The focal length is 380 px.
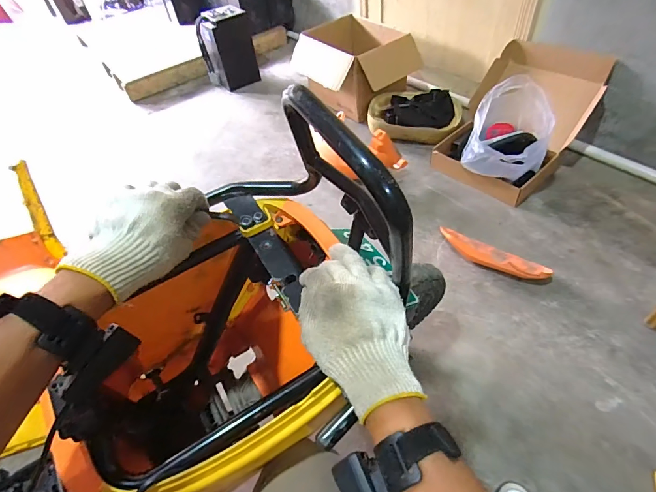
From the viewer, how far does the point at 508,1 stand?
139.5 cm

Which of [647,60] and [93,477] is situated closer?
[93,477]

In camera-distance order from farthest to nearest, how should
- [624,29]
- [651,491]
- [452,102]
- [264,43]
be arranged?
[264,43] > [452,102] > [624,29] > [651,491]

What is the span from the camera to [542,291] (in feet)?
3.623

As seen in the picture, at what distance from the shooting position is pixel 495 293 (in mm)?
1103

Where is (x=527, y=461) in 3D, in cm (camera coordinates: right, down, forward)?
(43.5, 47.0, 83.0)

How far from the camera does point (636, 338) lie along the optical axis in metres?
0.994

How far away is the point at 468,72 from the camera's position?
1.671 meters

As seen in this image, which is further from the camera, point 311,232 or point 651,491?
point 651,491

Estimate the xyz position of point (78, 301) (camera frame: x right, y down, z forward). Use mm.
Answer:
(-207, 46, 316)

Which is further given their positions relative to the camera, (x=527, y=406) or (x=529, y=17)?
(x=529, y=17)

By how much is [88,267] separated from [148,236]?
56 millimetres

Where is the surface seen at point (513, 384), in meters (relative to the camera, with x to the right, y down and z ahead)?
(0.451, 0.336, 0.926)

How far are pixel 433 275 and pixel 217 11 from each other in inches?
73.26

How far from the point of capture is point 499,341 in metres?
1.000

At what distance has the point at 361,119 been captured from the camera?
5.765 feet

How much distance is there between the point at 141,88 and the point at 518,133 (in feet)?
6.527

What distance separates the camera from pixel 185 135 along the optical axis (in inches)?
71.41

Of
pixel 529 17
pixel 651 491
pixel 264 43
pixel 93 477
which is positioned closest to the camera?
pixel 93 477

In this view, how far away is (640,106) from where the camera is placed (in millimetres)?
1357

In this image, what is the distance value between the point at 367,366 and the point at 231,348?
1.573 ft

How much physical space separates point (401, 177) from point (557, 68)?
2.210 feet

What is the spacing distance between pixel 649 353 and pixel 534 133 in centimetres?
73.3
